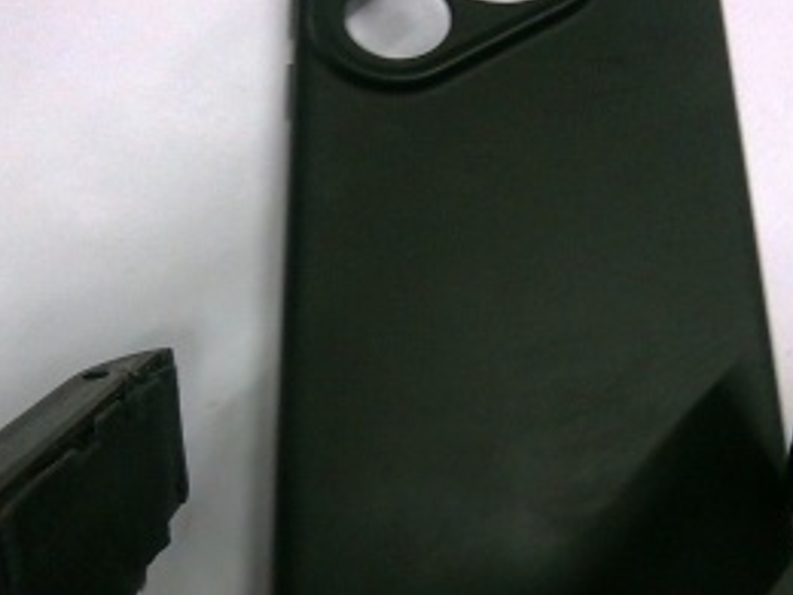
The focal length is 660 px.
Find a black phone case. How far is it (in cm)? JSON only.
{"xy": [538, 566], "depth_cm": 9.6}
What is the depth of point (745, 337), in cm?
10.6
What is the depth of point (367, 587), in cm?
9.5
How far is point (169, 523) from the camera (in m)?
0.095
